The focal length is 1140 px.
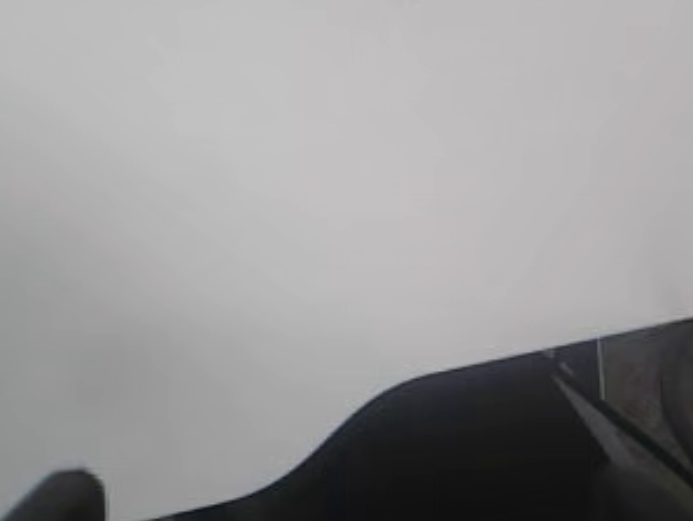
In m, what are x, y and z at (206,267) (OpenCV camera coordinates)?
(-0.039, 0.002, 0.320)

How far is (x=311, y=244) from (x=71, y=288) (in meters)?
0.068

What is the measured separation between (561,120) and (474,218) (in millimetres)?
40

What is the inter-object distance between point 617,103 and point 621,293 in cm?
5.9

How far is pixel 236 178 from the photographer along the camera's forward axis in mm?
319

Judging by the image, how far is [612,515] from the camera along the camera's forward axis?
0.109 m

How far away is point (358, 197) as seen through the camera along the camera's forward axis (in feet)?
1.087

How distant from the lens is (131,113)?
0.308 meters

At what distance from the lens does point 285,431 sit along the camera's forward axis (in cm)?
33.5

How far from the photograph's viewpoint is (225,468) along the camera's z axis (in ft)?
1.085

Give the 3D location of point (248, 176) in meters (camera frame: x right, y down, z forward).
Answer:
(-0.027, -0.024, 0.320)

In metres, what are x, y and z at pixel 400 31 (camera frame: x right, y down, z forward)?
(0.015, -0.065, 0.328)

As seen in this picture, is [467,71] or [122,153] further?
[467,71]

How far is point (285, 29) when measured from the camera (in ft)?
1.042

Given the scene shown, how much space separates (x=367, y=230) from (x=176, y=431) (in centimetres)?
7.9

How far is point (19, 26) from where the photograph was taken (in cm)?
29.7

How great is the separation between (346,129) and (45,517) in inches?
9.14

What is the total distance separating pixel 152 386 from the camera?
321mm

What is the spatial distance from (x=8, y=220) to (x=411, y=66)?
121 mm

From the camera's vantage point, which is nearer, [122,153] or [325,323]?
[122,153]
